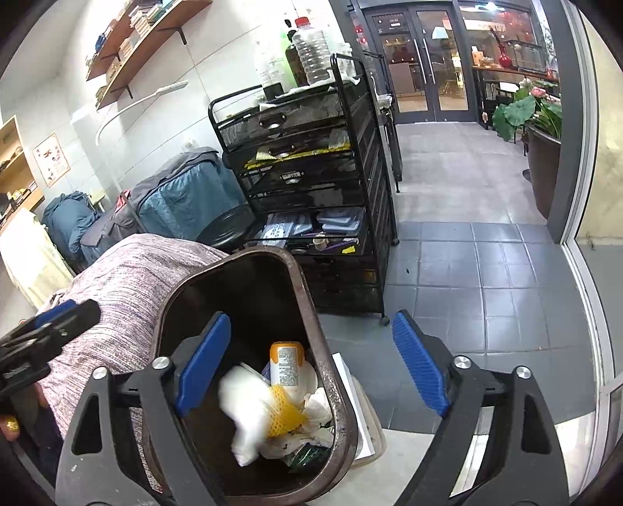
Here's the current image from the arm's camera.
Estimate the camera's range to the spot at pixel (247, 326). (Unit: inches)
The depth is 15.0 in.
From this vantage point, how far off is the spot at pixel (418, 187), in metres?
1.678 m.
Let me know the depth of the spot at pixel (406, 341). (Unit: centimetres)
Looks like 9.5 cm.
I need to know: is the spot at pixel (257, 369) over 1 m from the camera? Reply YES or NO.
NO
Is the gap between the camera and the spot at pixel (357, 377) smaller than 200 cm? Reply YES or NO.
YES
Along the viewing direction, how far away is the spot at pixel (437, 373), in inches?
I'd say 2.6 in.
